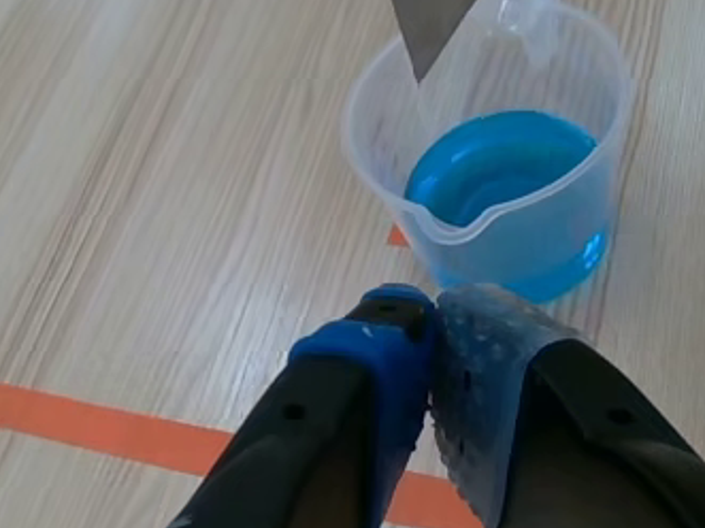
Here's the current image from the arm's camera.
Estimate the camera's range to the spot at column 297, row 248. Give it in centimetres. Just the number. 38.0
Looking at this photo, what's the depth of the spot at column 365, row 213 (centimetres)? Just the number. 37.9
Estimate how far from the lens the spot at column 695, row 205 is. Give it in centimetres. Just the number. 33.3
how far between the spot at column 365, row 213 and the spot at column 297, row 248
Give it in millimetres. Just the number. 34
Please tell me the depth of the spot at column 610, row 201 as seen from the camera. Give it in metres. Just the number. 0.293
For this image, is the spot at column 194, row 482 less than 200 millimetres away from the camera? No
